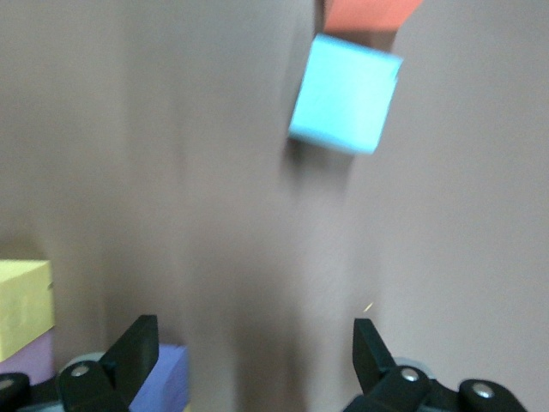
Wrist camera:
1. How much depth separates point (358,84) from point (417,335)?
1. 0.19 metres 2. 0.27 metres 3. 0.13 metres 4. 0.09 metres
4.
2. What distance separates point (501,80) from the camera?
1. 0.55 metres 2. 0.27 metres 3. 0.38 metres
2.
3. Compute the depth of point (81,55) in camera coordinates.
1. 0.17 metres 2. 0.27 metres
2.
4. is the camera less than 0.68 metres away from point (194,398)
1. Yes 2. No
1.
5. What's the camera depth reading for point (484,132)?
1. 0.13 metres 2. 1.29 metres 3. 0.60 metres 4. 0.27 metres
4.
